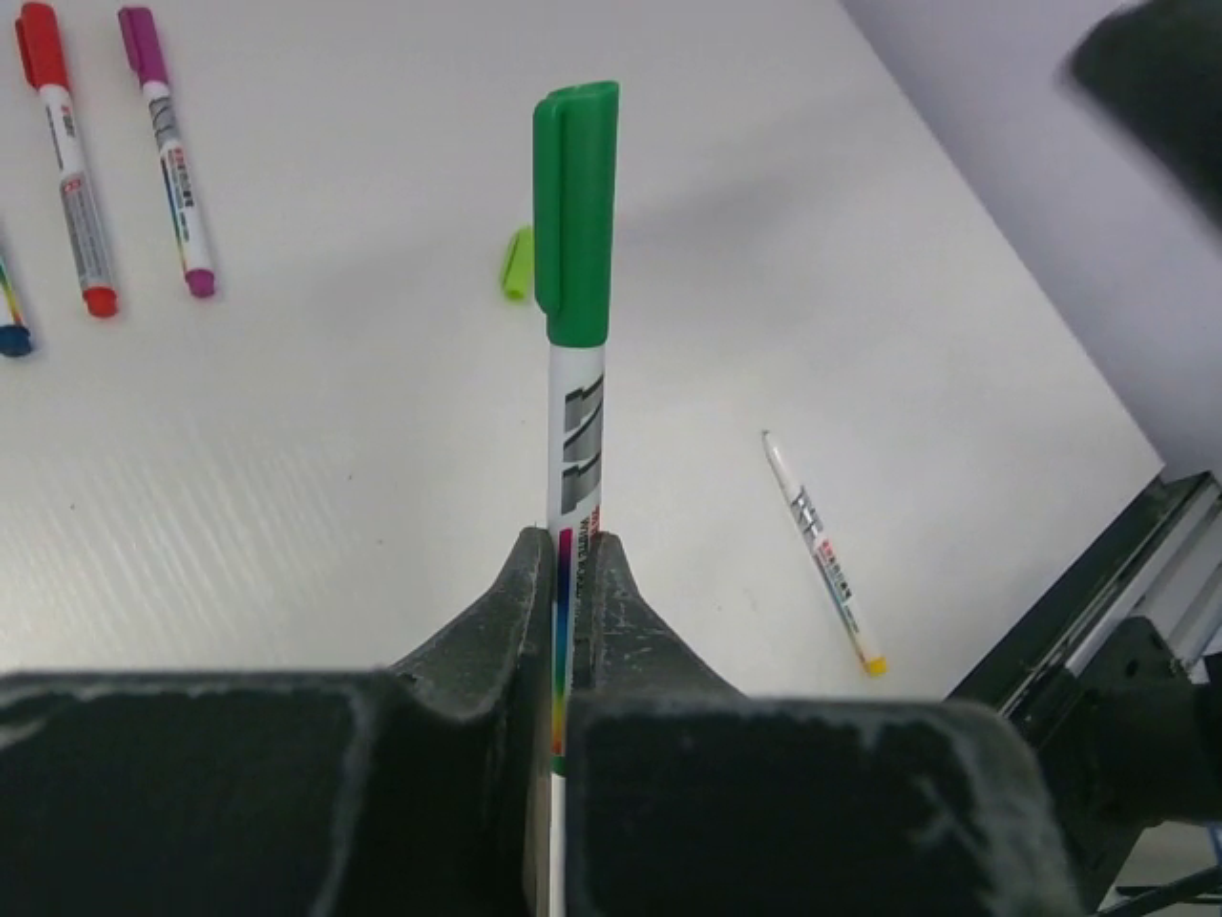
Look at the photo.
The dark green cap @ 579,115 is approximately 1.2 cm in width.
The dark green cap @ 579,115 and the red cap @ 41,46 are 30.3 cm apart.
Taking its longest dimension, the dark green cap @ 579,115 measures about 4.0 cm.
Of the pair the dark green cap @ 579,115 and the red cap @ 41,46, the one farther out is the red cap.
